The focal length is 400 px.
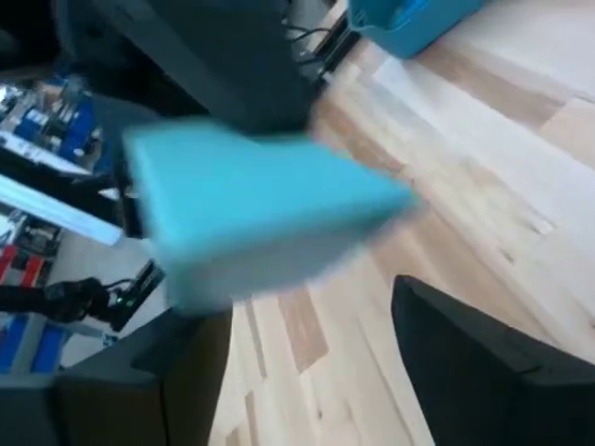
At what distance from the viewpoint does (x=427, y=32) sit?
480 mm

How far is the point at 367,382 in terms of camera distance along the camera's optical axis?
351 mm

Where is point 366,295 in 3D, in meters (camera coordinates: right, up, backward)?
(0.066, -0.071, -0.397)

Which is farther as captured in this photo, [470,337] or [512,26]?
[512,26]

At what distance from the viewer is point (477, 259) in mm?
328

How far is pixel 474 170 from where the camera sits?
0.370 meters

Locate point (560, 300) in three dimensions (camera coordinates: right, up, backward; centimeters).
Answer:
(17.2, -5.1, -27.1)

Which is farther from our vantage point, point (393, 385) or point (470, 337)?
point (393, 385)

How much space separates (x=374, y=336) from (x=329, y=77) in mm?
445

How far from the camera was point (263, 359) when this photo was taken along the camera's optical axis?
1.539 ft

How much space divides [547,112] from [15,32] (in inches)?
14.51

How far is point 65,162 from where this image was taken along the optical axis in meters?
4.443

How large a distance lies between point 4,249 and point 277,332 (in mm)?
5103

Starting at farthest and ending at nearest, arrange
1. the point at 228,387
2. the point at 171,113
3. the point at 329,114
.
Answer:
the point at 329,114 → the point at 228,387 → the point at 171,113

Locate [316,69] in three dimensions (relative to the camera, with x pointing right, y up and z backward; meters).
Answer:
(0.030, 0.249, -0.661)

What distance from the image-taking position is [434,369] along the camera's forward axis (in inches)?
3.31

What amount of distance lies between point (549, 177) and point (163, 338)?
1.086 feet

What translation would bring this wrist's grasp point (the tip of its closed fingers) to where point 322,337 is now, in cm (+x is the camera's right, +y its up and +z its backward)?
(2.1, -9.8, -30.6)

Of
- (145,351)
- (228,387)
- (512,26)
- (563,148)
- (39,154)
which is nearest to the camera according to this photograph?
(145,351)

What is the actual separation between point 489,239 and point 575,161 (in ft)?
0.267

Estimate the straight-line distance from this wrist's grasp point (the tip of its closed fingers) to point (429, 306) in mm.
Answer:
33

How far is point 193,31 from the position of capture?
8.3 cm

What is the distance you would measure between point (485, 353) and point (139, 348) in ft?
0.186

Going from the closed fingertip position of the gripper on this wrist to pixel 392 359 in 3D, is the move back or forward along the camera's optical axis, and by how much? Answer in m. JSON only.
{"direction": "forward", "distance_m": 0.234}

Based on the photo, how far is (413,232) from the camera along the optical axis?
15.35 inches

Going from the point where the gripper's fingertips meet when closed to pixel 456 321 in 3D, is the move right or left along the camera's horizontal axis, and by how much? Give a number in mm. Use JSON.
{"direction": "right", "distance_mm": 26}

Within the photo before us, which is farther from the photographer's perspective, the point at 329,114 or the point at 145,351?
the point at 329,114
